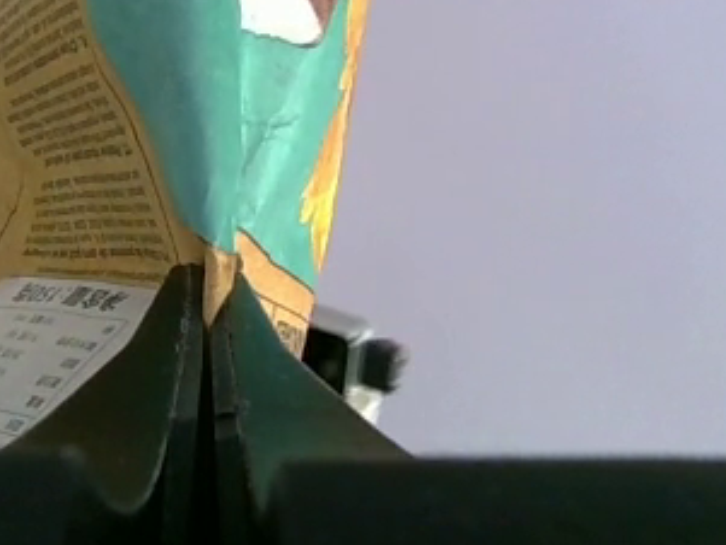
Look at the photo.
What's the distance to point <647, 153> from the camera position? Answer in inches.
38.1 in.
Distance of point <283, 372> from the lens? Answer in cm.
9.9 cm.
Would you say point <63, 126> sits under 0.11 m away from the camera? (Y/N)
N.
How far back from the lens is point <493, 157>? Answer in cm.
96.7 cm.
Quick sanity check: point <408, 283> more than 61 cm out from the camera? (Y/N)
Y.
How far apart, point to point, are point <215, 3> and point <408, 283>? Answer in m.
0.816 m.
